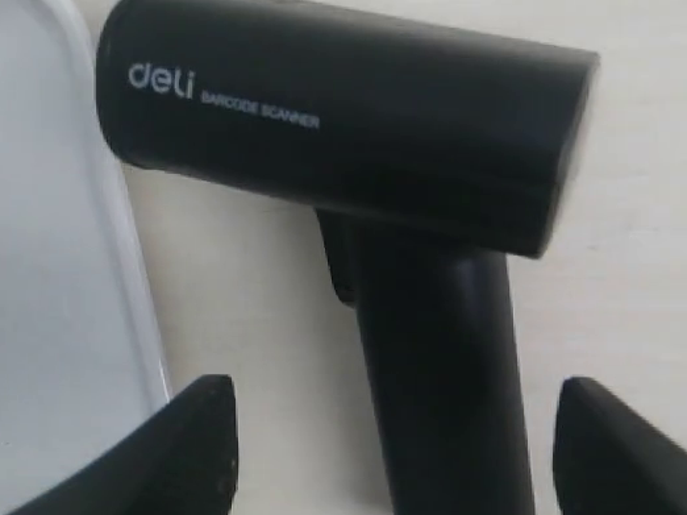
In the wrist image, what vertical offset does the black barcode scanner have from the end effector's pointing axis? Tell me briefly.
=> Approximately 0.051m up.
If the gripper moves 0.033m in the direction it points, is it still short of the black barcode scanner, or not? (Y/N)
=> N
How far do the fingertips need to slide left or right to match up with the black barcode scanner? Tell me briefly.
=> About 0.004m to the right.
